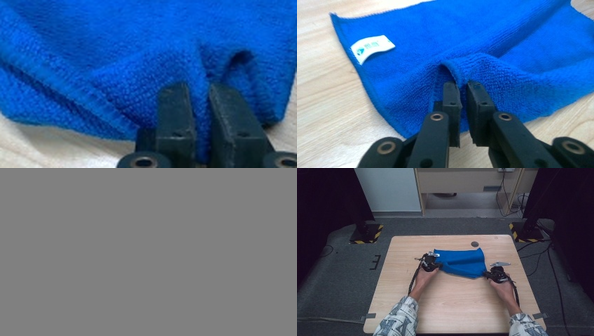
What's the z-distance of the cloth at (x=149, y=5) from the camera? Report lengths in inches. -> 5.7
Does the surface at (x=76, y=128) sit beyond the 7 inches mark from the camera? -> no
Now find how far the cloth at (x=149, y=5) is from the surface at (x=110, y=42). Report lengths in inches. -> 1.0
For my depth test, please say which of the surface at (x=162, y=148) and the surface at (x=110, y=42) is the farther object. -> surface at (x=110, y=42)
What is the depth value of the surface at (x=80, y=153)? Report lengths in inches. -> 4.8
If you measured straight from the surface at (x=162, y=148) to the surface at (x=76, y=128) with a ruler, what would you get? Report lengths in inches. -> 2.0
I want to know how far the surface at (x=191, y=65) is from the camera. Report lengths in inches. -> 4.2
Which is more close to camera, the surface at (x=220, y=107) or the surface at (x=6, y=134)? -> surface at (x=220, y=107)
